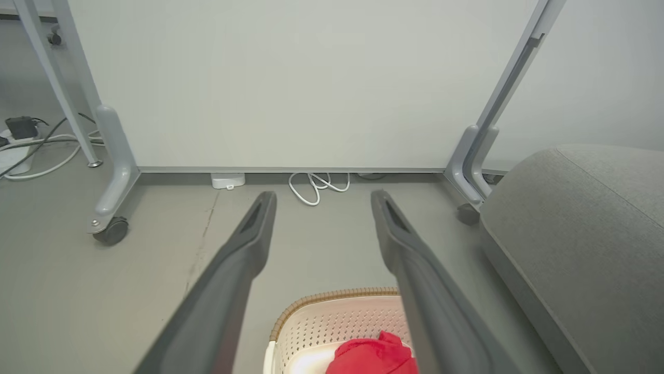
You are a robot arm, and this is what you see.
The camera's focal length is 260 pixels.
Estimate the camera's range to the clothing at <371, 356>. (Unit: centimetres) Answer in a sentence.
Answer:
Relative to the camera, the clothing at <371, 356> sits at a depth of 41.3 centimetres.
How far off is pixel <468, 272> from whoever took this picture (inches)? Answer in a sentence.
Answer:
Looking through the camera, pixel <468, 272> is about 25.0 inches away.
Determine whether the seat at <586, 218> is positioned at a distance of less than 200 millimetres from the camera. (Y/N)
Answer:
N
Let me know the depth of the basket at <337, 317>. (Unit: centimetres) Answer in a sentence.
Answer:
The basket at <337, 317> is at a depth of 40.7 centimetres.
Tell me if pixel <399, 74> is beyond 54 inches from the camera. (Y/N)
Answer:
N
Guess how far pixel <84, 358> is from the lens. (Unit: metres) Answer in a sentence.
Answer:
The range from the camera to pixel <84, 358> is 0.387 metres.
